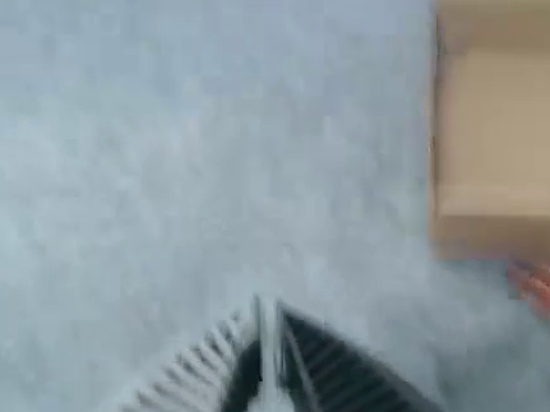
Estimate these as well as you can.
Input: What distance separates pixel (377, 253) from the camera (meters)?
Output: 0.267 metres.
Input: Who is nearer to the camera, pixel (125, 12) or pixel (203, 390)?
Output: Pixel (203, 390).
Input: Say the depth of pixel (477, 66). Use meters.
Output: 0.350 metres.
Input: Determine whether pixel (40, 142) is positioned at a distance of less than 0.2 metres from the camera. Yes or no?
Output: No.
